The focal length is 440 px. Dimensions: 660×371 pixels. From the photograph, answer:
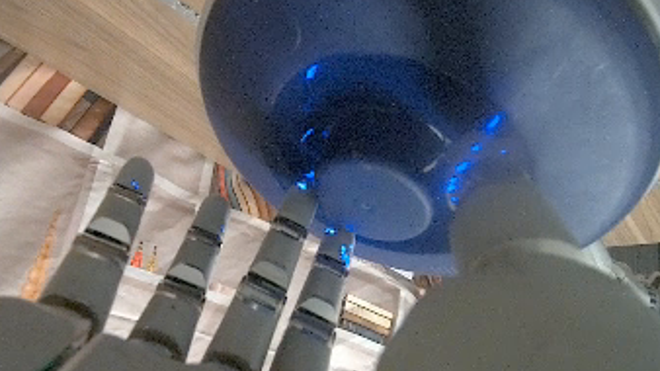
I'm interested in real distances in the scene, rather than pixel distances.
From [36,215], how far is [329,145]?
1.915ft

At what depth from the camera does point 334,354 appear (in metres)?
0.865

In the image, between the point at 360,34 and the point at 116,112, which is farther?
the point at 116,112

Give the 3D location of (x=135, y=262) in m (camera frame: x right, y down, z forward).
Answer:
(-0.307, 0.111, 0.642)

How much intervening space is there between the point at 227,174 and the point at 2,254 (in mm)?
399

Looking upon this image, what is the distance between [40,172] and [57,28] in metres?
0.181

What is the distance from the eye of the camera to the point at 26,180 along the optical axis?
55.9 centimetres

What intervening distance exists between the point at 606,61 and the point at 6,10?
2.124 ft

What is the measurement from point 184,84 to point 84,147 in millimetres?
182

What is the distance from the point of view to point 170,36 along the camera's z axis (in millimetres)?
538

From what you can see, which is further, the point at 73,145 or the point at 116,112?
the point at 116,112

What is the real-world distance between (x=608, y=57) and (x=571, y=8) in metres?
0.014

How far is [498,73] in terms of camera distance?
123mm

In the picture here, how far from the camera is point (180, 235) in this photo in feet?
2.332

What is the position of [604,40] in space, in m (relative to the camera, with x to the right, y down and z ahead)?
(0.059, -0.028, 0.114)

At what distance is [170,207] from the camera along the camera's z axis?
71.3 centimetres

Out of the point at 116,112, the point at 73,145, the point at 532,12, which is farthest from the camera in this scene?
the point at 116,112

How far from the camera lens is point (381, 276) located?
100.2 cm

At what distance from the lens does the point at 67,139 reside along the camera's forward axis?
61.4cm

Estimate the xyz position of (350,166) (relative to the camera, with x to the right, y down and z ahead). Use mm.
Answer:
(5, -4, 141)

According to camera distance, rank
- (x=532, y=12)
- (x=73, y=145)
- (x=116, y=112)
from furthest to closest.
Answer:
(x=116, y=112)
(x=73, y=145)
(x=532, y=12)

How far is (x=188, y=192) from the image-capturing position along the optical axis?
0.748 m

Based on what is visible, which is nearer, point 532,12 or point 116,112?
point 532,12
